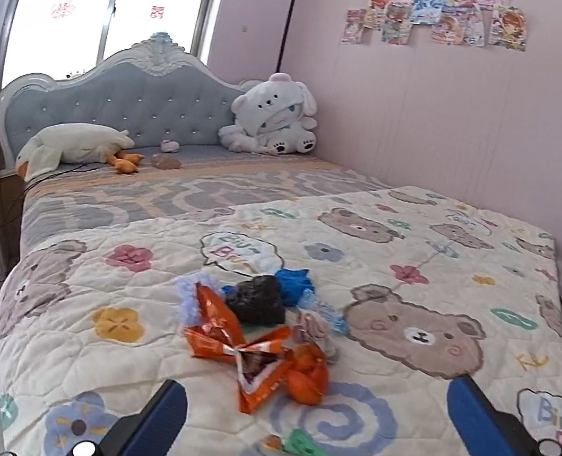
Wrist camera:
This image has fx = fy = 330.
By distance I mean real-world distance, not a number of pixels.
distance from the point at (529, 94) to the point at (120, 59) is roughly 2.280 meters
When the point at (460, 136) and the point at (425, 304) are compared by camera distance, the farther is the point at (460, 136).
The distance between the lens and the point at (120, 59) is 1.660 meters.
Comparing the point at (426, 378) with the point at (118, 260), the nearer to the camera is the point at (426, 378).
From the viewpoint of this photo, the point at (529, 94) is 1.210 meters away.
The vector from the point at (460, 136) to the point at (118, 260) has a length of 1.728 meters.
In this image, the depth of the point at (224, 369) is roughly 0.307 meters.
